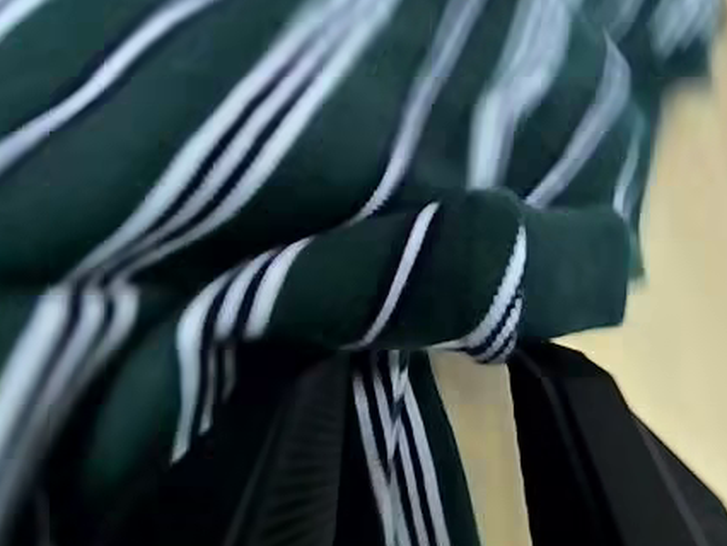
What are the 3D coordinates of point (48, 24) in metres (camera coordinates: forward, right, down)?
(0.097, -0.052, -0.042)

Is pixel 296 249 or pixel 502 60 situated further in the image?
pixel 502 60

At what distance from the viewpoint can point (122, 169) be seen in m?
0.095

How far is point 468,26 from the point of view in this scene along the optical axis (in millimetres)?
131

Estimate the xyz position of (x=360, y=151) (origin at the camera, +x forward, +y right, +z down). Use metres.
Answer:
(0.109, 0.000, -0.025)

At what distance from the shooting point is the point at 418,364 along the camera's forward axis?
0.332ft

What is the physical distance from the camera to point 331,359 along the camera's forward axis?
0.080 metres

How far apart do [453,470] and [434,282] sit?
0.045 metres

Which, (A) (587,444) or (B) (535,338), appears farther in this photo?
(B) (535,338)

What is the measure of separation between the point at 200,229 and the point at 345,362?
0.036 m

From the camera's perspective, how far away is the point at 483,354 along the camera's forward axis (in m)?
0.081

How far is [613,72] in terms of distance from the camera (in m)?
0.145

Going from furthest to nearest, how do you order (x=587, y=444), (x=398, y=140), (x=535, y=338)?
(x=398, y=140)
(x=535, y=338)
(x=587, y=444)

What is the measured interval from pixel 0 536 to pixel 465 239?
0.084m

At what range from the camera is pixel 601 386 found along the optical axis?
0.068m

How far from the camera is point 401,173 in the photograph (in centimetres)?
11.3

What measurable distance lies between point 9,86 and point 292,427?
0.074 m

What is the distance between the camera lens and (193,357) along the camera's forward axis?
85mm

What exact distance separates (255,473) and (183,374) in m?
0.029

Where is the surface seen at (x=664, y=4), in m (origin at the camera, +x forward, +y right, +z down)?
(0.167, 0.101, -0.090)

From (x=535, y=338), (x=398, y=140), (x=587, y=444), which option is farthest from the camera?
(x=398, y=140)

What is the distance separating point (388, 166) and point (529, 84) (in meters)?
0.052
